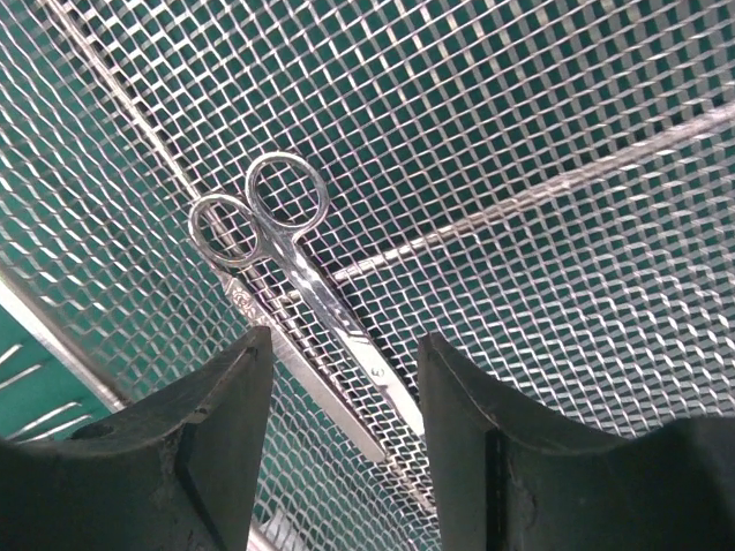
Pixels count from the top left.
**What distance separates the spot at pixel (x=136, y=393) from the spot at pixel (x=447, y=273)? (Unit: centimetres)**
10.3

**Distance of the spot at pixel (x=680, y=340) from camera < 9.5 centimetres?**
nope

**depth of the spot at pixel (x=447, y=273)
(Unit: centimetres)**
17.0

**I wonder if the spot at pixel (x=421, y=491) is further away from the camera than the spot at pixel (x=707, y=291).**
yep

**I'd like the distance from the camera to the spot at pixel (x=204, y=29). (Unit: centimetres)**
14.2

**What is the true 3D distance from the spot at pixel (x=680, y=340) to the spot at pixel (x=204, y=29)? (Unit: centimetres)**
18.1

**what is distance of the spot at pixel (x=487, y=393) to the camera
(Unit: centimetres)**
9.4

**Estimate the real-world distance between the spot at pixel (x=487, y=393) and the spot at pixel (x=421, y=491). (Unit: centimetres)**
15.7

